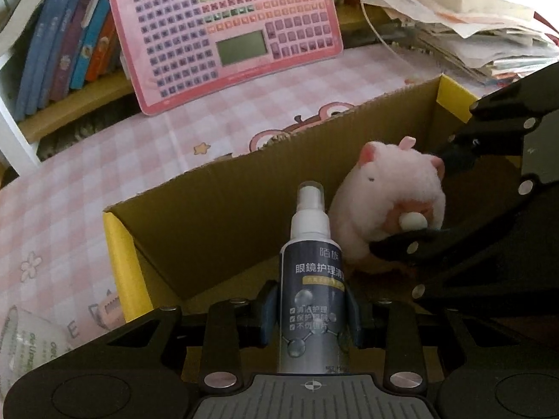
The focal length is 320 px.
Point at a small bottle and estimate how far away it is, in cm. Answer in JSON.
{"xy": [314, 336], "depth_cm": 12.1}
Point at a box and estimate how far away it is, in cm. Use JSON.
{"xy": [198, 240], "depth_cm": 18.6}
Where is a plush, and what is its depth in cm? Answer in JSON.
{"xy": [392, 192], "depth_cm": 16.2}
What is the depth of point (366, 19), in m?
0.468
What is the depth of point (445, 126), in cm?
22.4
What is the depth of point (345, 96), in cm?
39.4
